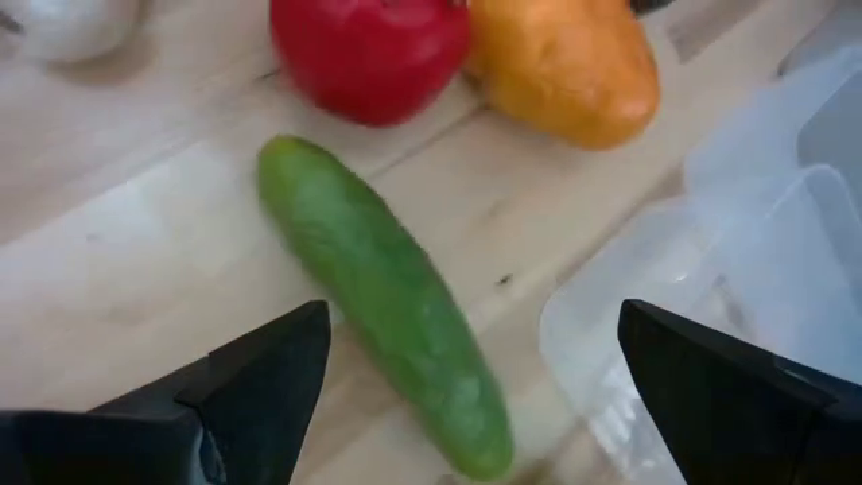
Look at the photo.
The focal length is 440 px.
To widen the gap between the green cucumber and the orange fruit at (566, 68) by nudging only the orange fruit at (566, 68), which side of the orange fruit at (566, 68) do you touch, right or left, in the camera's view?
Left.
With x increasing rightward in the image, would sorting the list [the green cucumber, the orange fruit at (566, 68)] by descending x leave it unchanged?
No.
